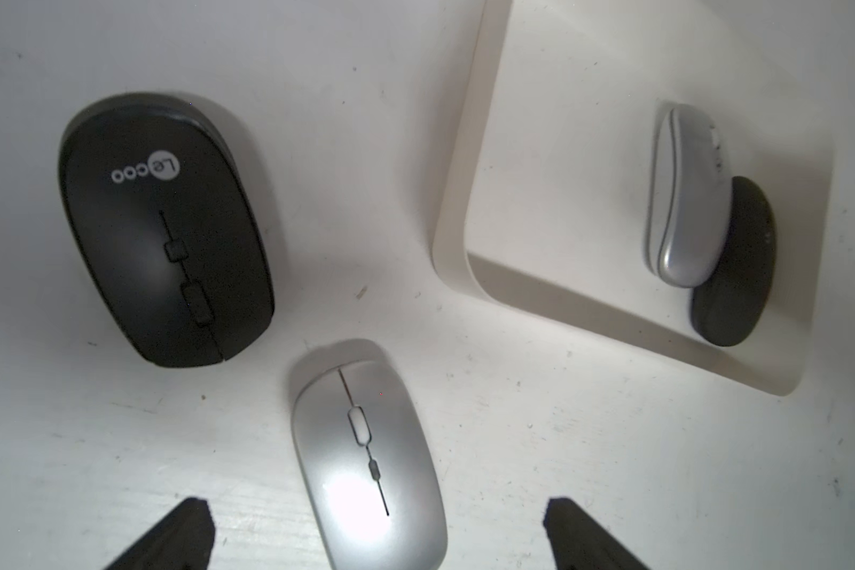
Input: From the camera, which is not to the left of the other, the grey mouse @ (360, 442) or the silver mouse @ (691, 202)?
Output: The silver mouse
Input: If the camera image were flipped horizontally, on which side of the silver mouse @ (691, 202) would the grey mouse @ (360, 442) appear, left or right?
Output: Right
